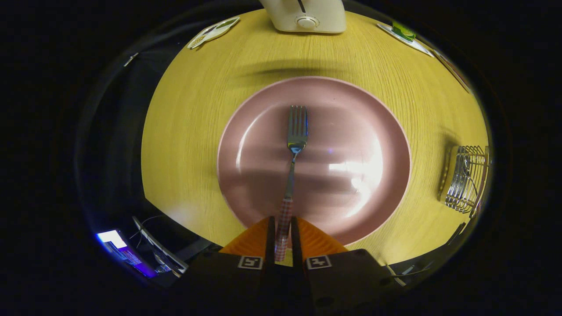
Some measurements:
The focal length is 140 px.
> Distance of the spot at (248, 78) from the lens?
Approximately 17.3 centimetres
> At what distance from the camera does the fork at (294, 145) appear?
Approximately 14.2 centimetres
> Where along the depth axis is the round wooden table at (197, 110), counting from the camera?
Approximately 20.1 centimetres
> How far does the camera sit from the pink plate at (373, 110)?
Approximately 12.1 centimetres
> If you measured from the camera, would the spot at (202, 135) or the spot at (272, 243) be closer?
The spot at (272, 243)
